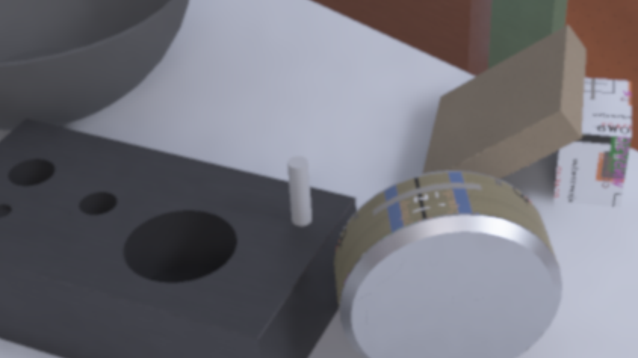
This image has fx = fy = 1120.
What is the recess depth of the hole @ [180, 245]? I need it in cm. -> ~3.0 cm
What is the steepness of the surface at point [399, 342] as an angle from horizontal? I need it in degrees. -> ~90 degrees
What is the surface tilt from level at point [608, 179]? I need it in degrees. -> ~90 degrees
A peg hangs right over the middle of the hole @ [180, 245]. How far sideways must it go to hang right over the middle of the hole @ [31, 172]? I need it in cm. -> ~8.7 cm
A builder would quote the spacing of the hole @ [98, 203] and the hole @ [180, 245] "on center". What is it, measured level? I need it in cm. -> ~4.7 cm
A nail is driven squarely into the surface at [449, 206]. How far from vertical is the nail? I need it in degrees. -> ~1 degree
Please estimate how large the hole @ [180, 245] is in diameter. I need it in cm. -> ~4.5 cm
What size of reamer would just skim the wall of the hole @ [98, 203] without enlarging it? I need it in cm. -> ~1.6 cm
